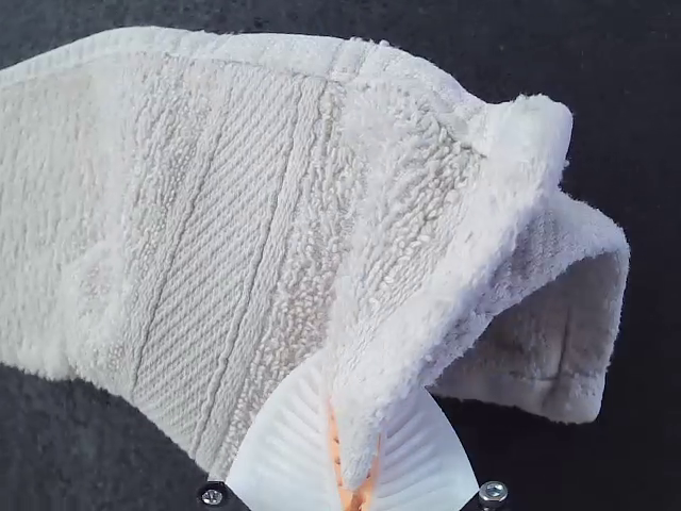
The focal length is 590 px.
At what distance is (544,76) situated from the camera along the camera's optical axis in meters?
0.141

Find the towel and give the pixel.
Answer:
(244, 201)

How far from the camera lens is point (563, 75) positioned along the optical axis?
0.459 feet

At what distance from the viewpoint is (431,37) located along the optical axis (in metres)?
0.151

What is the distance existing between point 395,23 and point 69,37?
0.130 meters

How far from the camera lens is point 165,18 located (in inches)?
6.97

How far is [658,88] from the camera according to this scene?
0.132 meters

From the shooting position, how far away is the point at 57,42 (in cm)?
19.1

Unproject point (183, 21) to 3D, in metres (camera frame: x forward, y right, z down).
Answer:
(0.174, -0.055, -0.083)

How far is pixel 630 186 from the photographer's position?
0.133 metres

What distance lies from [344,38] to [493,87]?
45 millimetres

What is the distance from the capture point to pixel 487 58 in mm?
146

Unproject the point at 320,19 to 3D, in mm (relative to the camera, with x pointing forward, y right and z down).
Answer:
(161, -8, -74)
